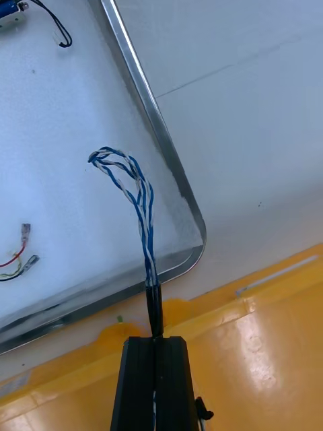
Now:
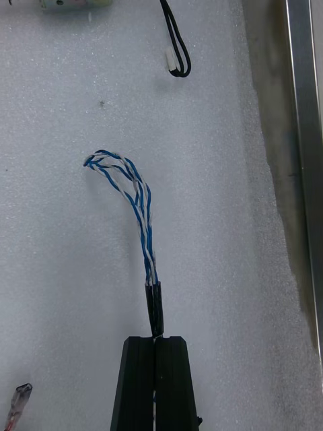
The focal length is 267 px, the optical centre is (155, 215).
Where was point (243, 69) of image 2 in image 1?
[101, 35]
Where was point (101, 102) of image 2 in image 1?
[33, 70]
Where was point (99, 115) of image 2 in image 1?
[33, 77]
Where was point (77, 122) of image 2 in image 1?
[23, 83]
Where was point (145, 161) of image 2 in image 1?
[61, 95]
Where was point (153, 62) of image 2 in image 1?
[52, 43]
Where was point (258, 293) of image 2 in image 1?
[144, 156]
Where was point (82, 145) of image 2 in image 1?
[28, 93]
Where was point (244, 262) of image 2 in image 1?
[130, 139]
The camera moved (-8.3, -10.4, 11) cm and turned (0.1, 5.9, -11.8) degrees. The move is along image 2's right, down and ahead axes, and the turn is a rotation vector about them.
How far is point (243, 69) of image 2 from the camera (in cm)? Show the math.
Same point in image 1: (101, 35)
Lens distortion: small
With the camera's turn undone = (101, 35) rotated by (-0.1, -5.9, 11.8) degrees = (111, 22)
Shift in x = 111 - 243 = -132 px
Pixels from centre = 111 - 155 = -44 px
Depth = (focal length * move right - pixels from centre * move ahead) / shift = (267 * (-8.3) - (-44) * 11) / (-132) = (-2216.1 - (-484)) / (-132) = -1732.1 / (-132) = 13.1 cm
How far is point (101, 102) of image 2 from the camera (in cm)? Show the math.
Same point in image 1: (33, 70)
Lens distortion: small
With the camera's turn undone = (33, 70) rotated by (-0.1, -5.9, 11.8) degrees = (33, 38)
Shift in x = 33 - 101 = -68 px
Pixels from centre = 33 - 155 = -122 px
Depth = (focal length * move right - pixels from centre * move ahead) / shift = (267 * (-8.3) - (-122) * 11) / (-68) = (-2216.1 - (-1342)) / (-68) = -874.1 / (-68) = 12.9 cm
